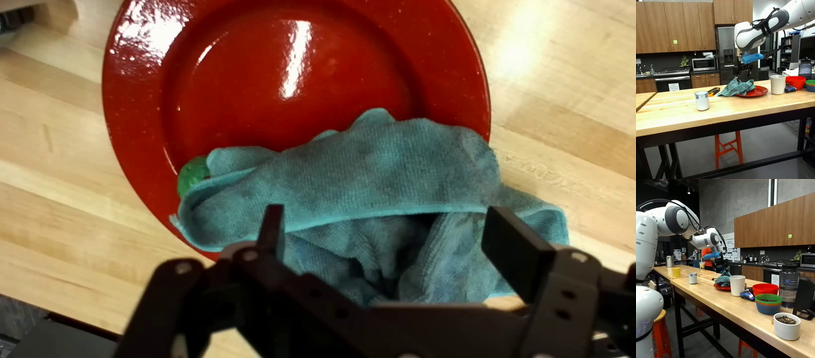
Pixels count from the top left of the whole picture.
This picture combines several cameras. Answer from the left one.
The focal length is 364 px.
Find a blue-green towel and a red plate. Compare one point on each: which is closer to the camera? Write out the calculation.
Blue-green towel: pixel (348, 175), depth ≈ 20.8 cm
Red plate: pixel (293, 55), depth ≈ 23.7 cm
Comparison: 20.8 < 23.7
Answer: blue-green towel
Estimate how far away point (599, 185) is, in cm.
25.7
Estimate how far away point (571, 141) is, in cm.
24.4
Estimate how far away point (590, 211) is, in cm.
26.6
